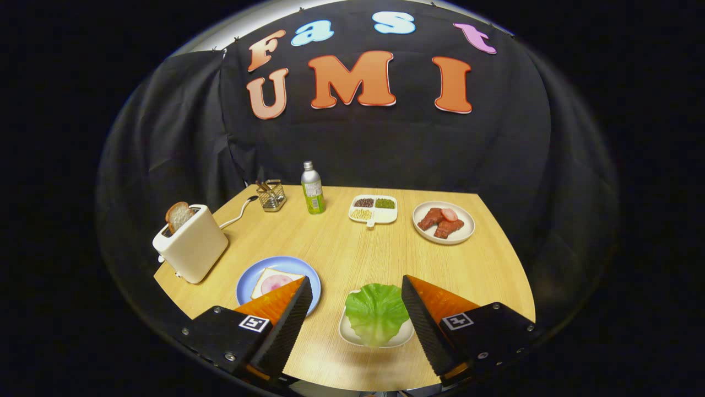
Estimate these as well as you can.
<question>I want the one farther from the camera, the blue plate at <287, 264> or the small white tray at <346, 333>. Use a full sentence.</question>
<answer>In terms of distance to the camera, between the blue plate at <287, 264> and the small white tray at <346, 333> the larger belongs to the blue plate.</answer>
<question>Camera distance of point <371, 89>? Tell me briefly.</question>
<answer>The depth at point <371, 89> is 57.6 cm.</answer>
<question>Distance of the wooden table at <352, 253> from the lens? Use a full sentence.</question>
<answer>In camera coordinates, the wooden table at <352, 253> has a depth of 44.0 cm.</answer>
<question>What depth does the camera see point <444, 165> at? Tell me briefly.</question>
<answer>Point <444, 165> has a depth from the camera of 69.5 cm.</answer>
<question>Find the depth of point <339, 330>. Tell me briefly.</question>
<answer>From the lens, point <339, 330> is about 23.5 cm away.</answer>
